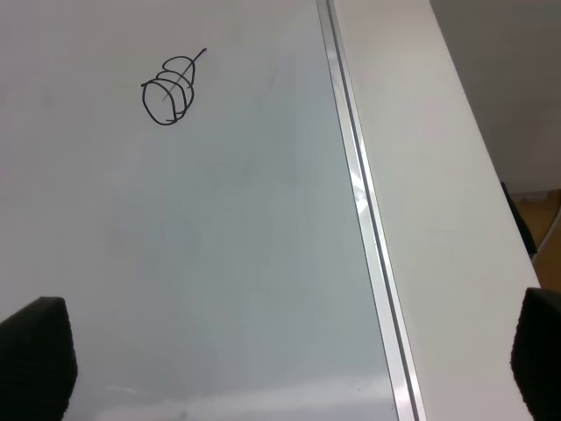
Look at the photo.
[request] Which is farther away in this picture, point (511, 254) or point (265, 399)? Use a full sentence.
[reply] Of point (511, 254) and point (265, 399), the more remote from the camera is point (511, 254).
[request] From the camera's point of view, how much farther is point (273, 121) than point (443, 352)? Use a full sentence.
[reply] From the viewpoint, point (273, 121) is farther than point (443, 352) by approximately 103 millimetres.
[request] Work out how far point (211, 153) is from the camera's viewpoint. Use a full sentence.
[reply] The estimated depth of point (211, 153) from the camera is 443 millimetres.
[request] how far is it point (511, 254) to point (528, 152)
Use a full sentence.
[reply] A string stretched from point (511, 254) to point (528, 152) would measure 575 millimetres.
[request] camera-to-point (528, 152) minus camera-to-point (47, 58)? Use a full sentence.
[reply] Point (528, 152) sits deeper in the scene than point (47, 58), by 401 millimetres.
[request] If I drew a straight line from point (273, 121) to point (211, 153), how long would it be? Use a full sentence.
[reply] The real-world distance between point (273, 121) and point (211, 153) is approximately 62 millimetres.
